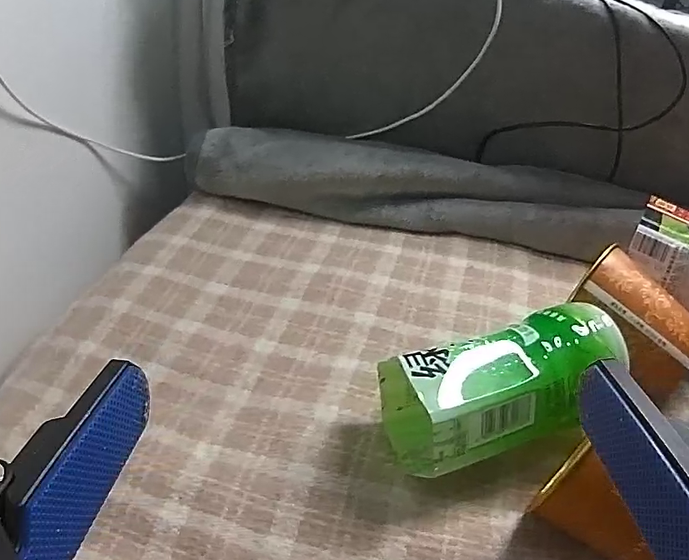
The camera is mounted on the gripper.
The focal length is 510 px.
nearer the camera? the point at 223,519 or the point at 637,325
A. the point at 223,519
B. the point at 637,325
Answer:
A
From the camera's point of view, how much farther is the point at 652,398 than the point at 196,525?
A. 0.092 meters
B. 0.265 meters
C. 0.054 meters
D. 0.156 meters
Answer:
C
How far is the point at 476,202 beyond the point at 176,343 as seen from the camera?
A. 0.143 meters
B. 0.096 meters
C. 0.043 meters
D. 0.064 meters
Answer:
B
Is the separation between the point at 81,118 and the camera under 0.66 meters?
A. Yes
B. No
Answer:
A
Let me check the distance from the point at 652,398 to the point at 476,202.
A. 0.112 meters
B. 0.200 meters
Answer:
B
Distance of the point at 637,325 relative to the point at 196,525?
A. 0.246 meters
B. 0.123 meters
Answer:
A
